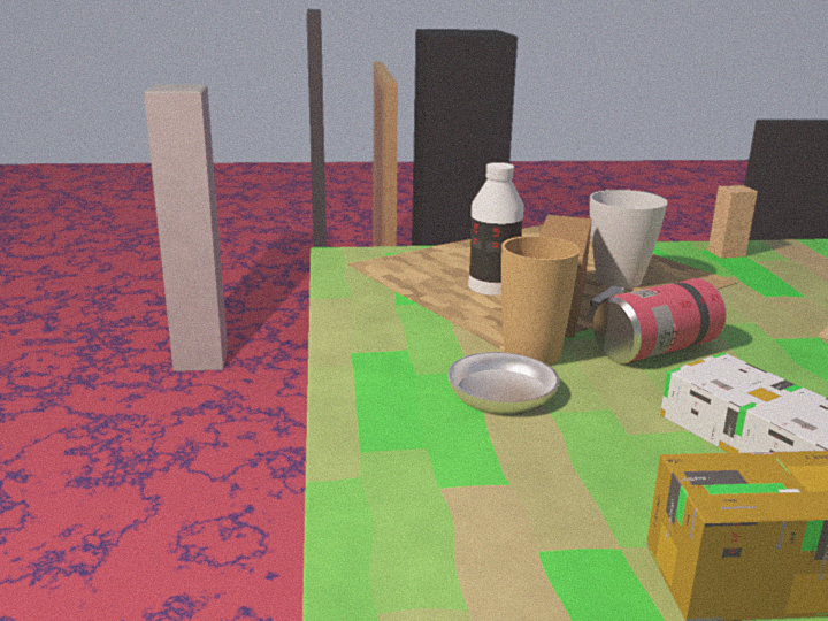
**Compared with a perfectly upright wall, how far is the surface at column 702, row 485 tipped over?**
90 degrees

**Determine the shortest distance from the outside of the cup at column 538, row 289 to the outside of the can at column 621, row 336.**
1.2 inches

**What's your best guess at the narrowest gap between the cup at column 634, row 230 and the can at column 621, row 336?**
4.2 inches

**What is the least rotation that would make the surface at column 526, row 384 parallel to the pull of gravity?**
90 degrees

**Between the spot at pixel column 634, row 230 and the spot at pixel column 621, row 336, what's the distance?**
8.2 inches

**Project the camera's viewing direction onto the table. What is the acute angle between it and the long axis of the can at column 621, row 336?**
61 degrees

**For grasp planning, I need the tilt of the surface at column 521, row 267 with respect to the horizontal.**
88 degrees

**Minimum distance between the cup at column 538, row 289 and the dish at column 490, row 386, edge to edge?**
0.3 inches

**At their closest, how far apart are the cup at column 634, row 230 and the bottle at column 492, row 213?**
3.4 inches

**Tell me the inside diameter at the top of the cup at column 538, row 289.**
2.7 inches

